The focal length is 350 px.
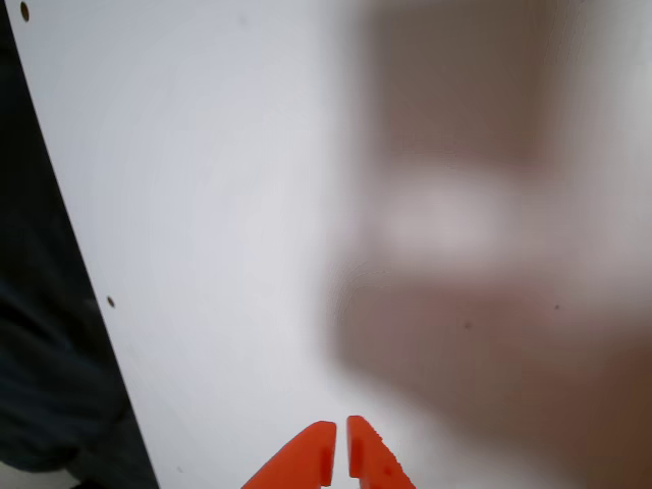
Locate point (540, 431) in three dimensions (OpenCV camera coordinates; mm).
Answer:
(58, 49, 95)

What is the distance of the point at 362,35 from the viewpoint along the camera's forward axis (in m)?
0.08

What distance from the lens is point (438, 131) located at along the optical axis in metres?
0.08

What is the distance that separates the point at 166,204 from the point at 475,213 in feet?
0.38

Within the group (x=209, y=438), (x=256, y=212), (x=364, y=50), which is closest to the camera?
(x=364, y=50)

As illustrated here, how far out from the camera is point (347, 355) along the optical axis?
122 millimetres

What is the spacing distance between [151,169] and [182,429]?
0.17m

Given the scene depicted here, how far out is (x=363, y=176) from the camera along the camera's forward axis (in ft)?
0.31

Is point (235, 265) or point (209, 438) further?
point (209, 438)

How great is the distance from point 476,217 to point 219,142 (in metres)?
0.08

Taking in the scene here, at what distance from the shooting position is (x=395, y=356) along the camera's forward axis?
0.11m

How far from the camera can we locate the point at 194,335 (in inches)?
6.74

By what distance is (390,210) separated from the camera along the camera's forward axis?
94mm

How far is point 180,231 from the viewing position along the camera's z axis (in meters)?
0.14

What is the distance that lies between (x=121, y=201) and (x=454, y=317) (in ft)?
0.47

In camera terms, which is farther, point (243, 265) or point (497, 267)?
point (243, 265)

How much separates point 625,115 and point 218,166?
106 mm

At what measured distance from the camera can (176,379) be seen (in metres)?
0.20

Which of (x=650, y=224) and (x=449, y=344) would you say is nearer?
(x=650, y=224)

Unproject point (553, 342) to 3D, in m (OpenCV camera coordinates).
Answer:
(0.055, 0.022, 0.085)

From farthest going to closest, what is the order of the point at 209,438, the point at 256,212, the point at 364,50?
1. the point at 209,438
2. the point at 256,212
3. the point at 364,50

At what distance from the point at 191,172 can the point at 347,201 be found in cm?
6.3

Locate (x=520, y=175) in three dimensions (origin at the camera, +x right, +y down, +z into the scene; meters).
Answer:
(0.042, -0.016, 0.075)
